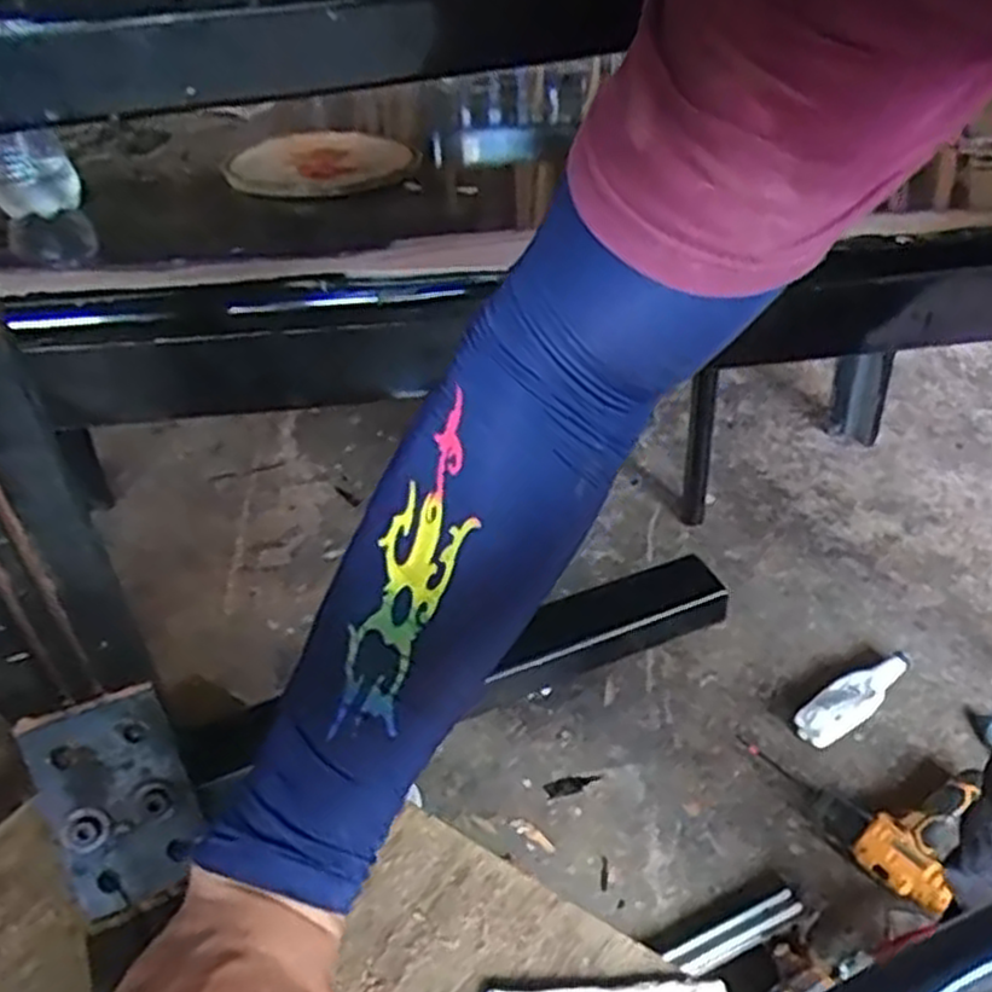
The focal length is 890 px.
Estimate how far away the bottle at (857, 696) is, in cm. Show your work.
Opposite edges: (799, 738), (908, 658)
Physical size ≈ 18.4 cm
Size in pixels = sqrt((908 - 799)^2 + (738 - 658)^2) = 135 px
Distance = focal length * physical size / size in pixels = 890 * 18.4 / 135 = 121.3 cm
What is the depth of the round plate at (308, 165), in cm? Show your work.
Opposite edges: (223, 171), (417, 158)
Physical size ≈ 15.6 cm
Size in pixels = sqrt((417 - 223)^2 + (171 - 158)^2) = 194 px
Distance = focal length * physical size / size in pixels = 890 * 15.6 / 194 = 71.6 cm
